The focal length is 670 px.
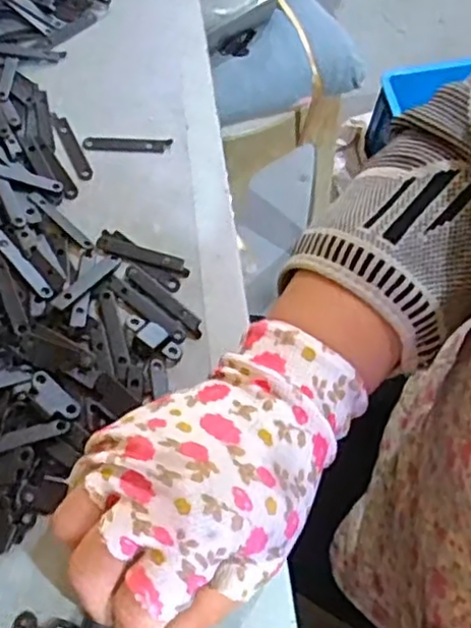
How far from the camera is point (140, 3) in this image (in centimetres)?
44.6

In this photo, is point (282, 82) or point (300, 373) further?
point (282, 82)

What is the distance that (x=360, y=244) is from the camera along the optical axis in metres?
0.319

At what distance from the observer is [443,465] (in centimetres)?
33.0

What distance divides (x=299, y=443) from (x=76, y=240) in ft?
0.551

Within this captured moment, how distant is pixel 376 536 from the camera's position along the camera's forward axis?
1.423 ft

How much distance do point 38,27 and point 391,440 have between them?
0.360 metres

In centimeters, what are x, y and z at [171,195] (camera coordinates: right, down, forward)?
(-3.8, -6.9, 38.5)

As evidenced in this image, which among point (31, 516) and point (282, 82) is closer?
point (31, 516)

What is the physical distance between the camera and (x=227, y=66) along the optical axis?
768 mm

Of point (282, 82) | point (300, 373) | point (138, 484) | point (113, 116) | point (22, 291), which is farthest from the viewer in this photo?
point (282, 82)

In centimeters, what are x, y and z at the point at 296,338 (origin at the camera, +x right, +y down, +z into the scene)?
(2.5, 1.0, 30.6)

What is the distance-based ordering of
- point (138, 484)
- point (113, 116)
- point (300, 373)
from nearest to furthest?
point (138, 484) < point (300, 373) < point (113, 116)

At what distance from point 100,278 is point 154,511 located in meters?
0.141

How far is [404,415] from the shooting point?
0.464m

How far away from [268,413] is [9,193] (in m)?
0.195

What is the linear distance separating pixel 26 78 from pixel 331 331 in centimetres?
25.5

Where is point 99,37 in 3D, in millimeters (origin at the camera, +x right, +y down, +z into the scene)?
(-92, -188, 433)

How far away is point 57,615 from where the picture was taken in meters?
0.295

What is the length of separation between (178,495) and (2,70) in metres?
0.301

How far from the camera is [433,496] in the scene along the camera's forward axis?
1.091 ft

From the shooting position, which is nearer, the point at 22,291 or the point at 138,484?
the point at 138,484

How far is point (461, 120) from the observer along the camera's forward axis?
13.29 inches
